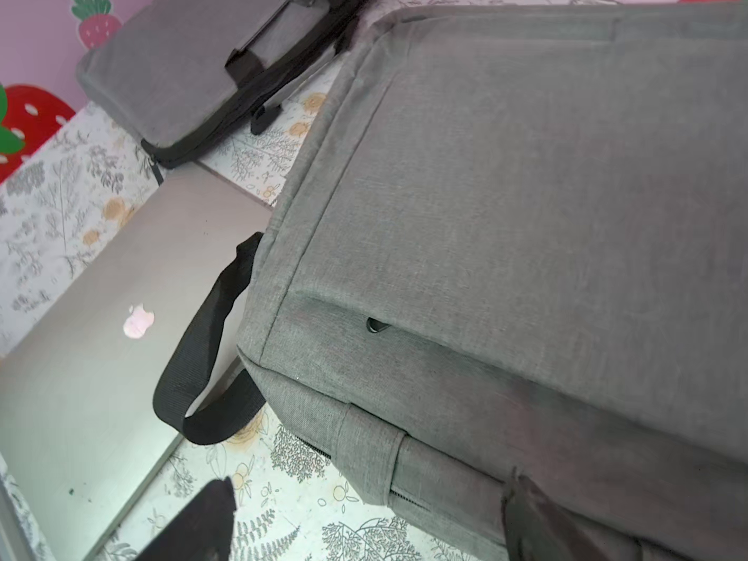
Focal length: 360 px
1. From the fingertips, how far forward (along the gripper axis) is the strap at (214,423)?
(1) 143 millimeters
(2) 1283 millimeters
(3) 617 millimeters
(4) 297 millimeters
1
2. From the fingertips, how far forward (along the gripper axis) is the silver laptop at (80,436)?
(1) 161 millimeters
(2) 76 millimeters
1
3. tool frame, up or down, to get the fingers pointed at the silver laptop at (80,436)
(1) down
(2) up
1
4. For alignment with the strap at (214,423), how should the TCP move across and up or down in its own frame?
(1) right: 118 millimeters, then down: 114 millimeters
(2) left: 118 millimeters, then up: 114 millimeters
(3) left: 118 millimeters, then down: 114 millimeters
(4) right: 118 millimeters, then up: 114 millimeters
3
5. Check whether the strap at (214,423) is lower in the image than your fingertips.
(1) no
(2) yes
1
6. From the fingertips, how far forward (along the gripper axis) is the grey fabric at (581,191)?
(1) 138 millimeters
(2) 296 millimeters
1
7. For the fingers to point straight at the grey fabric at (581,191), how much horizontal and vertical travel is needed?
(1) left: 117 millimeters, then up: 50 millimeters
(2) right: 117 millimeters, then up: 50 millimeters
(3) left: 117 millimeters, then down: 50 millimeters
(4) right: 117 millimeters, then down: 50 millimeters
2
